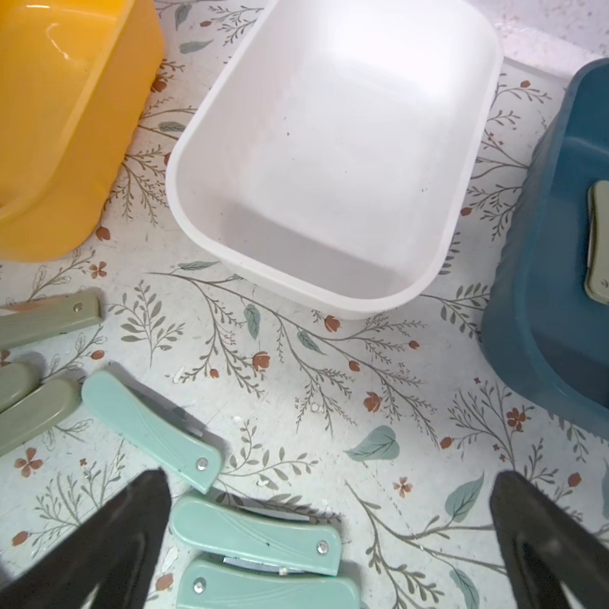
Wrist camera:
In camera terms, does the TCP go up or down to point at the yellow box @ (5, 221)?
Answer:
up
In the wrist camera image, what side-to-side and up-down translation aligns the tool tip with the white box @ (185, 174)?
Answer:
left by 8.7 cm; up by 5.9 cm
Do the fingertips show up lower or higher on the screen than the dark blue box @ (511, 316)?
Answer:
lower
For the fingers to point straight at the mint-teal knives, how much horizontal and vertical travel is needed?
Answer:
left by 4.3 cm; down by 11.3 cm
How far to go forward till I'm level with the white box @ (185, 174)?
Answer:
approximately 14.6 cm
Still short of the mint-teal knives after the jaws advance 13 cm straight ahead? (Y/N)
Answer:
N
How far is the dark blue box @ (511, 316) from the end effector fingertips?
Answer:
approximately 13.7 cm
